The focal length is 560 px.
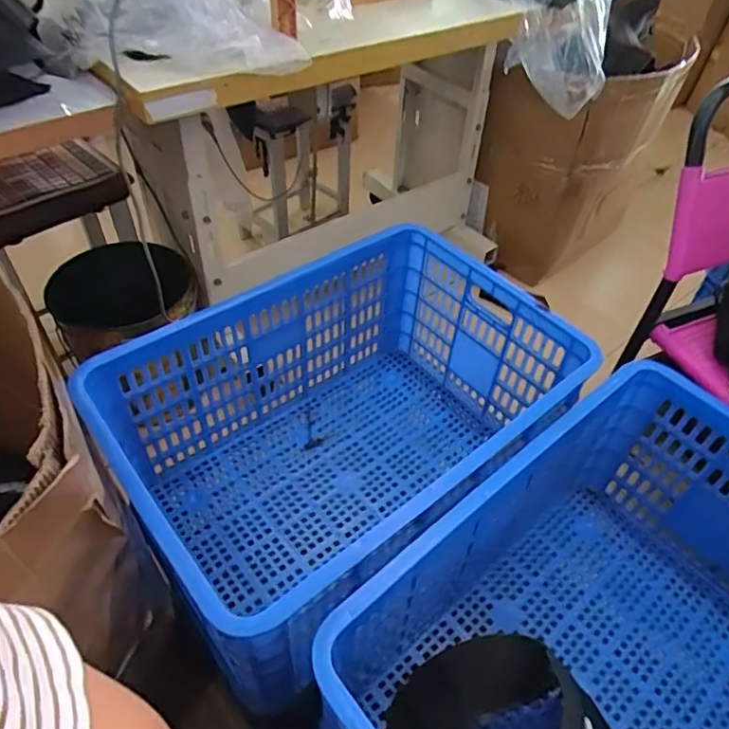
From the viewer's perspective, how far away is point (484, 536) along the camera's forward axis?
0.687 meters

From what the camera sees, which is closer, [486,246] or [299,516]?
[299,516]

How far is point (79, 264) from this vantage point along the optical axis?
127.8 cm

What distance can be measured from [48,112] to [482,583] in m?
0.923

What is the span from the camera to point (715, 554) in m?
0.819

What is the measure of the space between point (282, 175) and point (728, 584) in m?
1.534

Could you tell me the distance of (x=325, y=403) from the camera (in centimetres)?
104.1

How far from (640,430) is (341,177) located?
1.351 m

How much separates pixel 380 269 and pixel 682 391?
498 millimetres

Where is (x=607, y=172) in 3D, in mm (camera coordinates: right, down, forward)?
(717, -568, 1620)

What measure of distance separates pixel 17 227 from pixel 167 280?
304mm

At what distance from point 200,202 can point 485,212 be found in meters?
0.912

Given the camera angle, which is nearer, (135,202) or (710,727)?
(710,727)

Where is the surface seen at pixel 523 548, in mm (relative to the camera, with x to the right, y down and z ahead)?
(245, 282, 863)

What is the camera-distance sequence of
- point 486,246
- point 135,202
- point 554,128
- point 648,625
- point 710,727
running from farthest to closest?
point 486,246 > point 554,128 > point 135,202 > point 648,625 > point 710,727

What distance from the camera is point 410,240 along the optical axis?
3.091 feet

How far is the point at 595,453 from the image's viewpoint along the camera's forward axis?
0.884m

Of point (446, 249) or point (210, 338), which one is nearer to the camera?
point (210, 338)

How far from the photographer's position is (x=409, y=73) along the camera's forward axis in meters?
1.624

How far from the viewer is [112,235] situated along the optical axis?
4.046 feet

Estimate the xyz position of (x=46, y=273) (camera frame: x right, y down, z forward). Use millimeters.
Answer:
(-707, -204, 1284)

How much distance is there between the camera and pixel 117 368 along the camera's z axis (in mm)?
727

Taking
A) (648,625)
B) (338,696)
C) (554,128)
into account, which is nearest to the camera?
(338,696)
